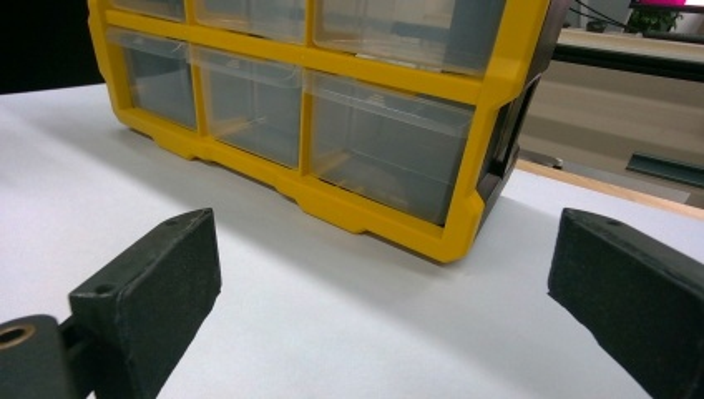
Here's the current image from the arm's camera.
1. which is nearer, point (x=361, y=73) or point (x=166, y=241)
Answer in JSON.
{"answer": "point (x=166, y=241)"}
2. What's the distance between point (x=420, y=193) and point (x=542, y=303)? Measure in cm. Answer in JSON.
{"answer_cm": 9.9}
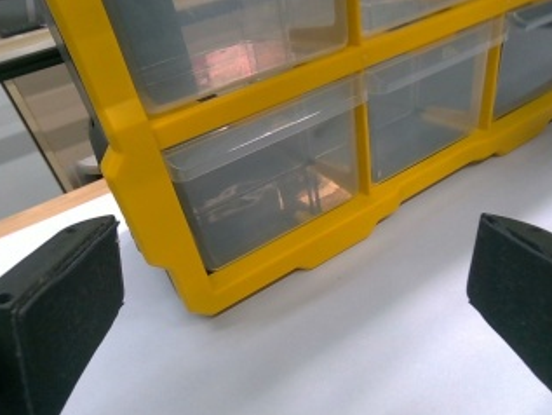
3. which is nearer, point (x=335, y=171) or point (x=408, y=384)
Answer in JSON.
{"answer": "point (x=408, y=384)"}
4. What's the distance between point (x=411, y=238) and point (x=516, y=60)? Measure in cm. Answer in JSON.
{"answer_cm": 16.8}
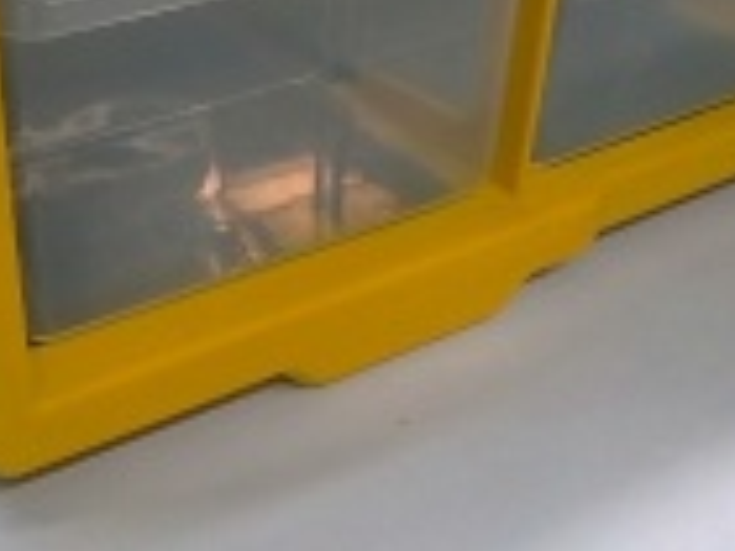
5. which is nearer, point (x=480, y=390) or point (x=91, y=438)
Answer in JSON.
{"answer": "point (x=91, y=438)"}
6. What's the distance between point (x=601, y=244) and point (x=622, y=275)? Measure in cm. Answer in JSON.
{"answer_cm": 1.3}
